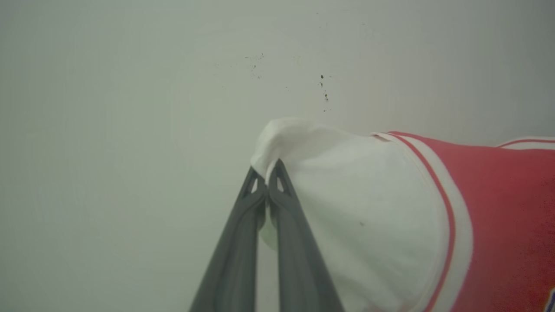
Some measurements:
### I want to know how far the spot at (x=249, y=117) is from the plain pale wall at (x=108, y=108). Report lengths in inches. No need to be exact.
Somewhere around 7 in.

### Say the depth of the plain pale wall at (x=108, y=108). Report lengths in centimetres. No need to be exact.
Roughly 27 cm.

